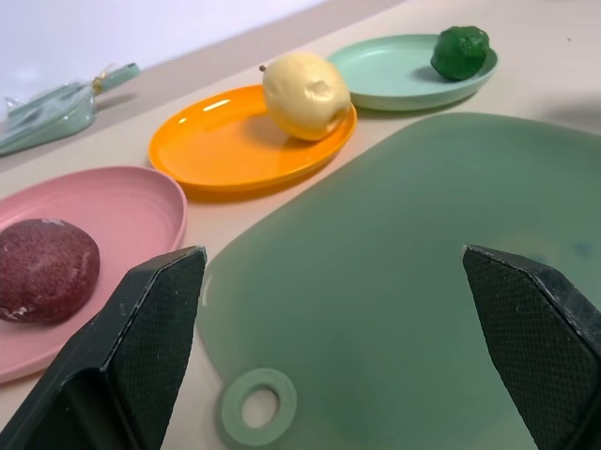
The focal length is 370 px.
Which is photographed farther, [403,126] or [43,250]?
[403,126]

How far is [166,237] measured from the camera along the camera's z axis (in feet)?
0.844

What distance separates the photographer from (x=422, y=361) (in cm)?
16.9

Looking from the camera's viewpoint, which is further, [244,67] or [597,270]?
[244,67]

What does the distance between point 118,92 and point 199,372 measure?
20.37 inches

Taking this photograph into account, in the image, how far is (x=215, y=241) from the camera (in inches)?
10.14

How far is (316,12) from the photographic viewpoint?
763 mm

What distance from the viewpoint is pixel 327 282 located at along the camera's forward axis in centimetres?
21.4

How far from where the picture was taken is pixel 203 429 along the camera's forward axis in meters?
0.161

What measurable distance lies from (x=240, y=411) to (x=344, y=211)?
146 millimetres

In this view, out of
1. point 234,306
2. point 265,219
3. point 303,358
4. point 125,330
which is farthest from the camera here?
point 265,219

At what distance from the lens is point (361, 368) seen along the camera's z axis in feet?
0.564

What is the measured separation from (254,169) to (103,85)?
30.4cm

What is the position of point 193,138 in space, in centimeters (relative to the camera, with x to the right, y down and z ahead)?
(-10.9, -9.1, 37.7)

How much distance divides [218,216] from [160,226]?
1.67 inches

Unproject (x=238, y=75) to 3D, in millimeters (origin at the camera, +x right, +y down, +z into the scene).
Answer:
(-88, -219, 527)

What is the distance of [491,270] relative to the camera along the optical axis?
8.8 centimetres

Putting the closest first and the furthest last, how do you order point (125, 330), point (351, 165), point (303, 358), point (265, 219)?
point (125, 330)
point (303, 358)
point (265, 219)
point (351, 165)

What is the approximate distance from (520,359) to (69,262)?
22.1 cm

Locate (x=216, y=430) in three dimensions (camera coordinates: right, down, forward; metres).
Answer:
(-0.037, 0.089, 0.160)

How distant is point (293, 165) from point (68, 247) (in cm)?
17.7

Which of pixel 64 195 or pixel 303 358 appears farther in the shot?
pixel 64 195

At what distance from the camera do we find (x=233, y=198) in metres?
0.295
